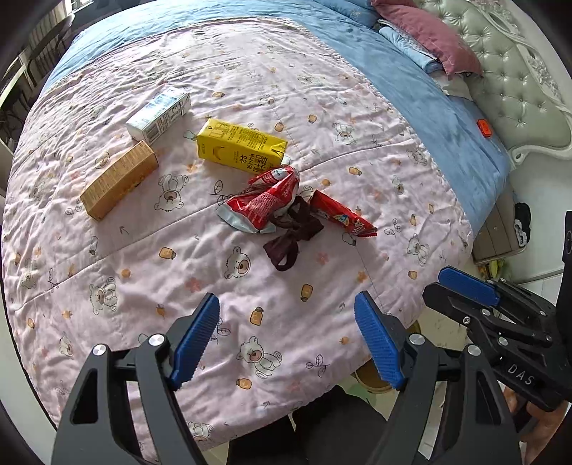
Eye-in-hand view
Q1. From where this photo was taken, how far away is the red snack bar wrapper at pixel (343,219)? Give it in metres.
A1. roughly 0.288 metres

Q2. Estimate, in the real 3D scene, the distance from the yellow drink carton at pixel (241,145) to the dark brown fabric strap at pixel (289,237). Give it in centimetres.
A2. roughly 13.3 centimetres

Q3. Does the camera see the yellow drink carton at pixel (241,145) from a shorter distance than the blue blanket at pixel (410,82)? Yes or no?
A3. yes

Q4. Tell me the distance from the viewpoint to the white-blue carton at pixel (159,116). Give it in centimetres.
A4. roughly 25.8 centimetres

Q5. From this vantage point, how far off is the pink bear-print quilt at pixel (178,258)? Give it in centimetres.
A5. roughly 25.2 centimetres

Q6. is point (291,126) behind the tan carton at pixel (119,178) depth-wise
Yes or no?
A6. yes

